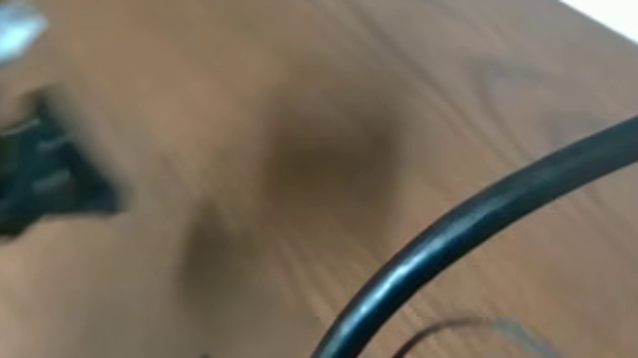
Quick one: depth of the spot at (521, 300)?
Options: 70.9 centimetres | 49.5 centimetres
49.5 centimetres
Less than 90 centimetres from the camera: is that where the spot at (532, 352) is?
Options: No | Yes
Yes
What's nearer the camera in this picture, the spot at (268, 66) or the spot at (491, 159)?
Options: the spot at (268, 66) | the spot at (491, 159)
the spot at (491, 159)
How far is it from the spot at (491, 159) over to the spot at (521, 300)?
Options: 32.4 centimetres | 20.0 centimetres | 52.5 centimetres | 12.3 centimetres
12.3 centimetres
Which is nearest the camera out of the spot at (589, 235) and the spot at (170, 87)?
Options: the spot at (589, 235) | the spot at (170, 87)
the spot at (589, 235)
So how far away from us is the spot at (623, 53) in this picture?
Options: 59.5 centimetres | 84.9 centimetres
59.5 centimetres
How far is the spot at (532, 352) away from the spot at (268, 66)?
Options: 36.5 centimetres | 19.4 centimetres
36.5 centimetres
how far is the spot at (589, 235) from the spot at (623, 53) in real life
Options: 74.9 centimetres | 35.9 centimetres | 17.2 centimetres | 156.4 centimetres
17.2 centimetres
